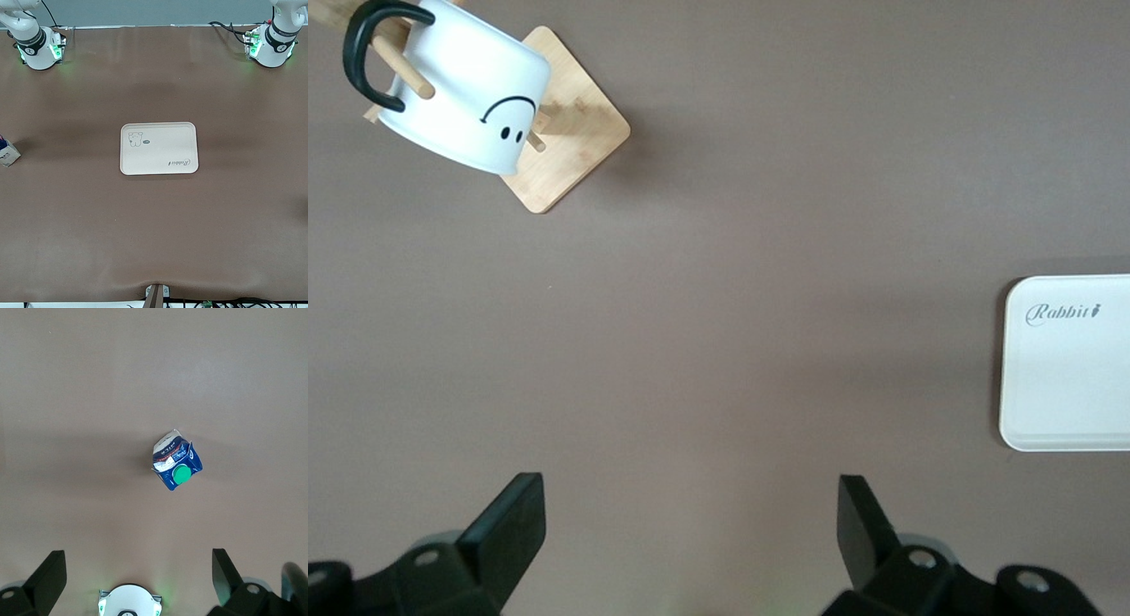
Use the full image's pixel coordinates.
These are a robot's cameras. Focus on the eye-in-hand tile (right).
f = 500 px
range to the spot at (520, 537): 13.4 centimeters
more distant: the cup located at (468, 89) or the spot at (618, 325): the spot at (618, 325)
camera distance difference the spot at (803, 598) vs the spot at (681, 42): 9.3 centimeters
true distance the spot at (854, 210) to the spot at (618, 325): 32.5 centimeters
